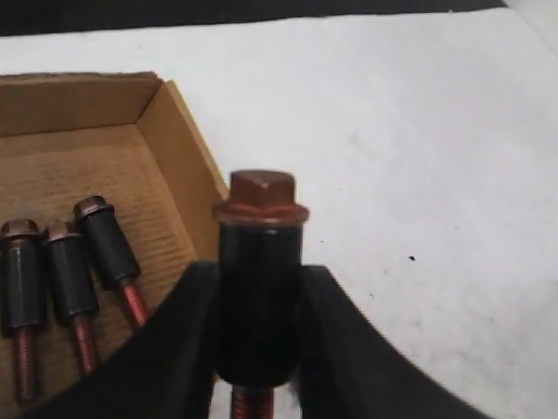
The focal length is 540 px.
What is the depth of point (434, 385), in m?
0.073
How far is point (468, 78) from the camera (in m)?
0.532
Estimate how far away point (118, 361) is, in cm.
7.7
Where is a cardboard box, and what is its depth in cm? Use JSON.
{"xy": [0, 149], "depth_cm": 26.1}
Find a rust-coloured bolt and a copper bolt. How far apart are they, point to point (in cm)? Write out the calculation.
Rust-coloured bolt: pixel (22, 272), depth ≈ 21.8 cm
Copper bolt: pixel (84, 343), depth ≈ 22.1 cm
Gap across the image ≈ 3.8 cm
Depth gap = 22.1 - 21.8 = 0.3 cm
Total distance = √(gap across the image² + depth gap²) = √(3.8² + 0.3²) = 3.8 cm
